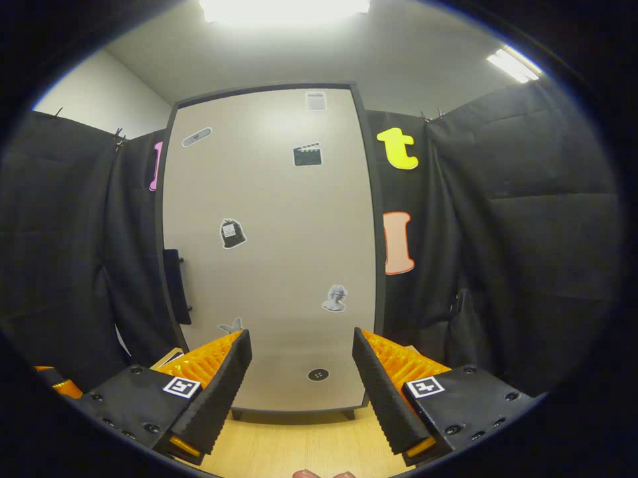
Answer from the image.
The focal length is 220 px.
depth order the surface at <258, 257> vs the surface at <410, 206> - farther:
The surface at <410, 206>.
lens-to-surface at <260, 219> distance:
32 centimetres.
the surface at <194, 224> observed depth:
31 centimetres.
